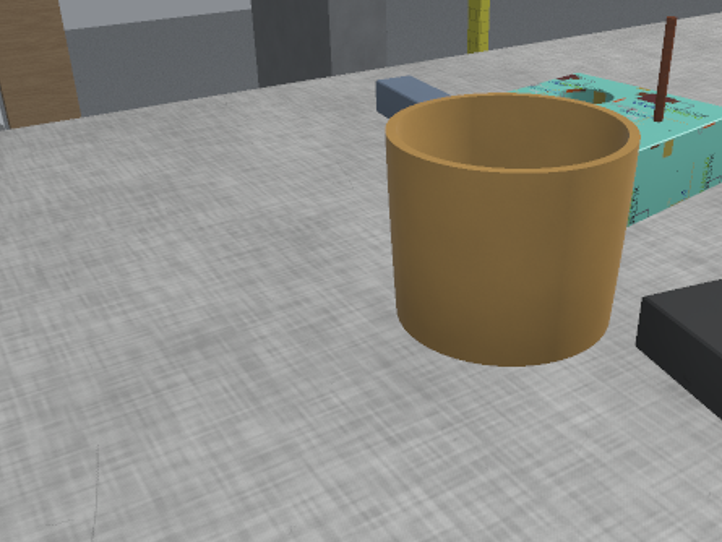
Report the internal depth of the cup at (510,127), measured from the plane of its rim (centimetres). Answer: about 6.7 cm
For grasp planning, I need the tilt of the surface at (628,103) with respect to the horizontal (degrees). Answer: about 0°
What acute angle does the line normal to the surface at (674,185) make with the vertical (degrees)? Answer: about 90°
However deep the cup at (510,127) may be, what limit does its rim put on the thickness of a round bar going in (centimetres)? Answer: about 8.1 cm
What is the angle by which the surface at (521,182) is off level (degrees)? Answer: about 90°
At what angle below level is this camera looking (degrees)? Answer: about 28°
